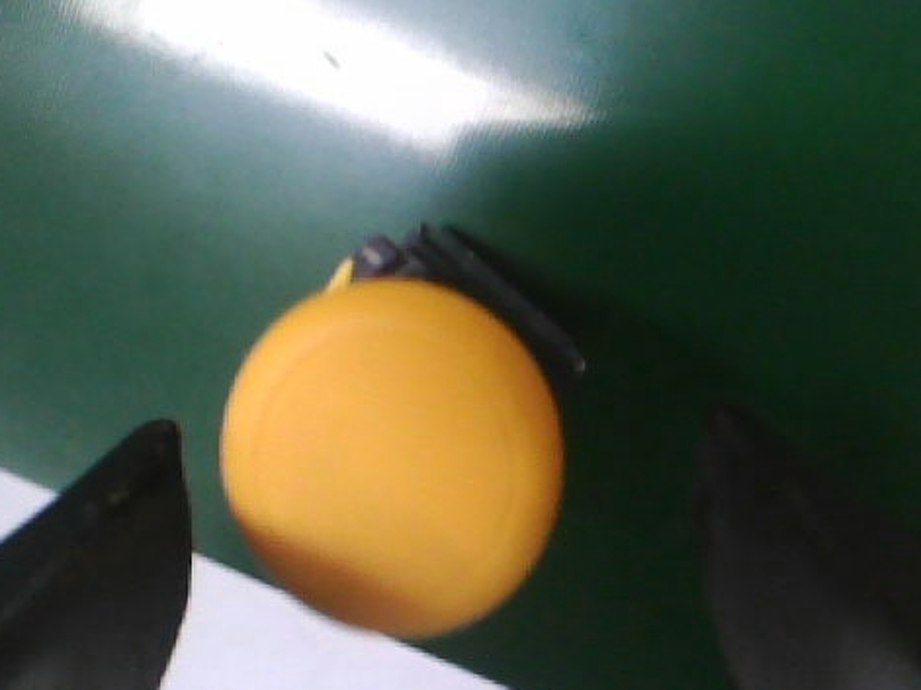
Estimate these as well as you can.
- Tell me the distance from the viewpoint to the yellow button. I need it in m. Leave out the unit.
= 0.106
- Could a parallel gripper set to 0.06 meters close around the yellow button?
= yep
